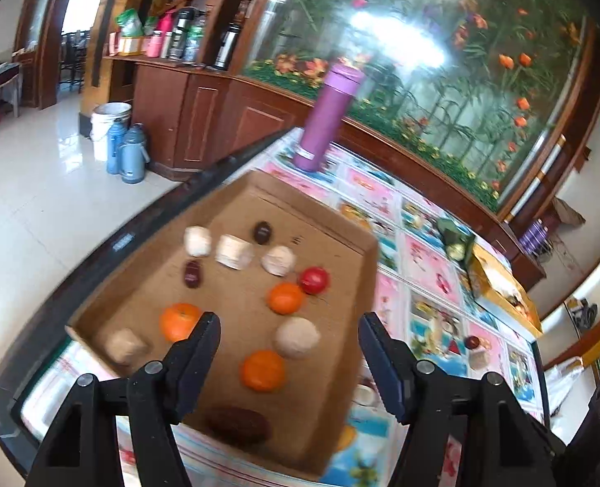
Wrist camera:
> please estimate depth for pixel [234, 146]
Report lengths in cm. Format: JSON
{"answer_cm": 140.8}
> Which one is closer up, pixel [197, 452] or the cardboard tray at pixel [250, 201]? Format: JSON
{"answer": "pixel [197, 452]"}
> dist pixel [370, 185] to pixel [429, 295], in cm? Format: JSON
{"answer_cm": 29.4}
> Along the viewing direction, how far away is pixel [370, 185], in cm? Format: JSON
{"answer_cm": 55.6}
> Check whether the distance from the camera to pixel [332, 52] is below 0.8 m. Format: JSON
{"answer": false}
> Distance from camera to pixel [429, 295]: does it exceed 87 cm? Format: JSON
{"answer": false}
